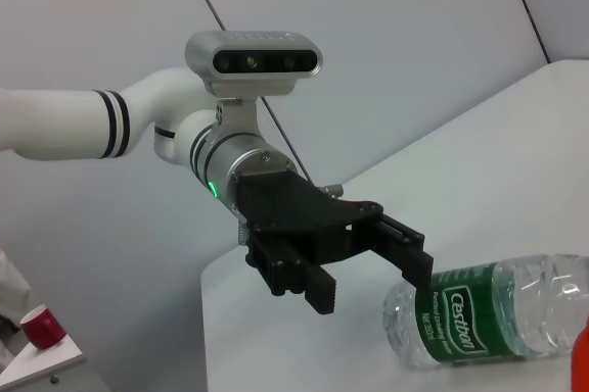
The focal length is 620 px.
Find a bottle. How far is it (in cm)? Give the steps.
Position in the image: (520, 307)
Edges: (507, 259), (517, 357)
Apparent size = √((517 − 507)² + (357 − 259)²) = 99 px
True size ≈ 5.9 cm
Depth = focal length × true size ÷ apparent size = 620 × 5.9 ÷ 99 = 36.9 cm
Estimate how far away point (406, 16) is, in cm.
87.8
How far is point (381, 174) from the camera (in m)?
0.851
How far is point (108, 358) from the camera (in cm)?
86.2
